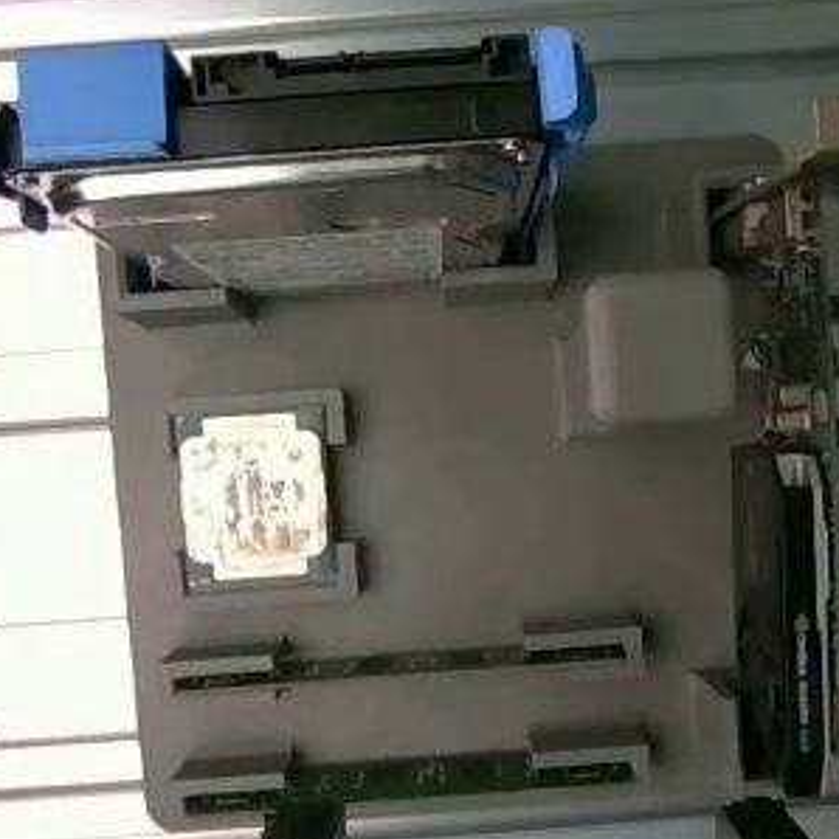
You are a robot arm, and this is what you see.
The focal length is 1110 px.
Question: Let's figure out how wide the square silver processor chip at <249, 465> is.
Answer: 4cm

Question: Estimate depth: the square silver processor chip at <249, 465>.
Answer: 33cm

